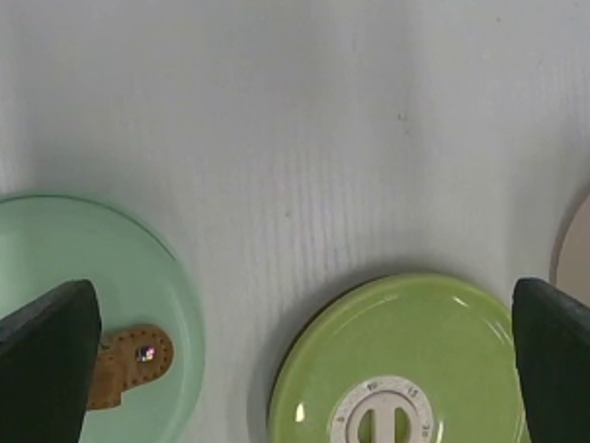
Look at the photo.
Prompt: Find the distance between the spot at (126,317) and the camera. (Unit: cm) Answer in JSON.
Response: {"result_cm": 25.2}

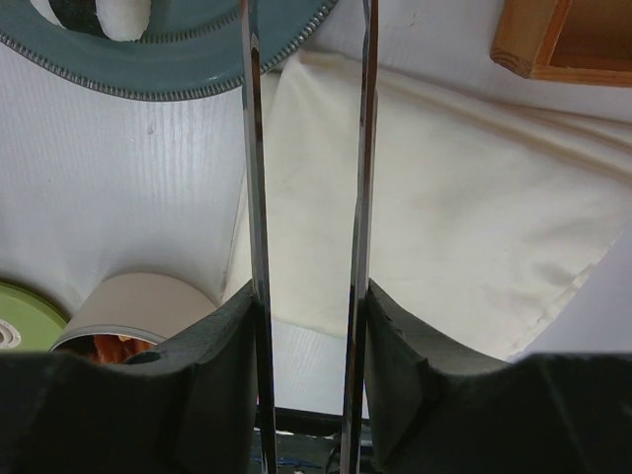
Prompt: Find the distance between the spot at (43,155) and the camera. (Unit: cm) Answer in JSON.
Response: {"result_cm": 24.1}

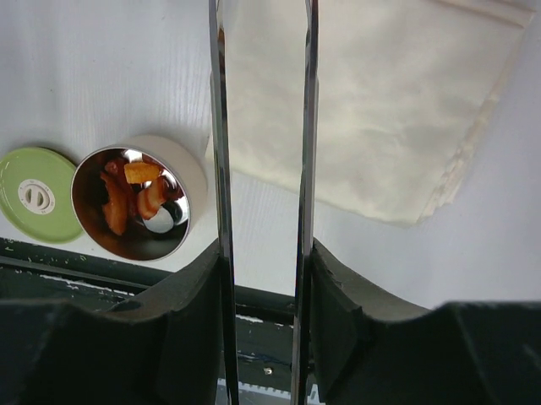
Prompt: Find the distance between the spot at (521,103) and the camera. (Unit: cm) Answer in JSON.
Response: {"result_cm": 29.6}

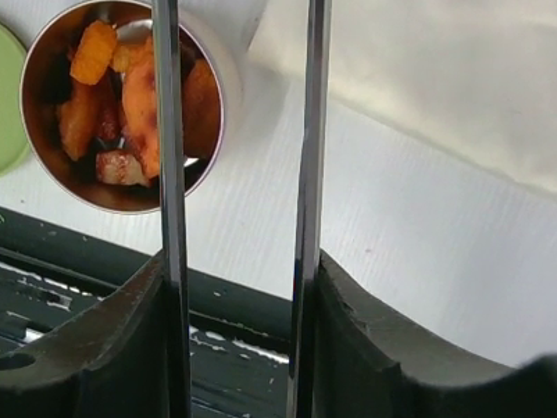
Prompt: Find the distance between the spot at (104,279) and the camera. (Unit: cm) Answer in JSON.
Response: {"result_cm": 39.9}

